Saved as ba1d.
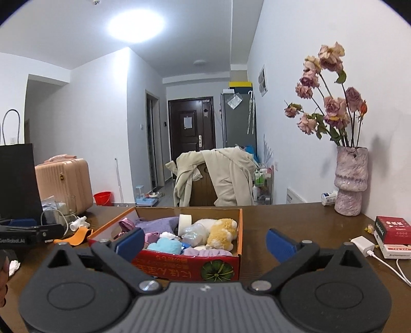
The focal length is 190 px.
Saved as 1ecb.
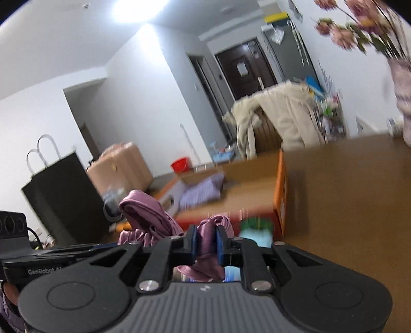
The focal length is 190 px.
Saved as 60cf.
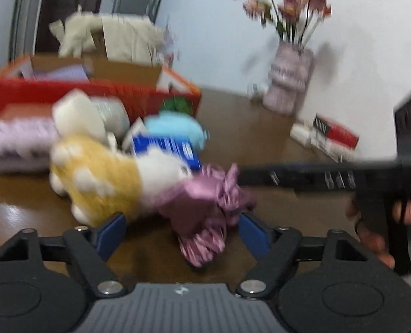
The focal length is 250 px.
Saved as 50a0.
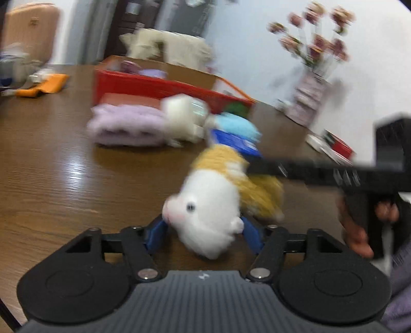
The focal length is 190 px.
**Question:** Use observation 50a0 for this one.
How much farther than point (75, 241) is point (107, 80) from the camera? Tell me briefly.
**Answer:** About 19.5 centimetres.

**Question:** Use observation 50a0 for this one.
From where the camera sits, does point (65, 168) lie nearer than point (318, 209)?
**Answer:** yes

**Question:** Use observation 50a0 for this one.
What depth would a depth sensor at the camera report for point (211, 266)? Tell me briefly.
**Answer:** 14.7 centimetres.

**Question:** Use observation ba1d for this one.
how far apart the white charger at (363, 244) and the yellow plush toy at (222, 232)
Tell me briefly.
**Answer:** My estimate is 34.2 centimetres.

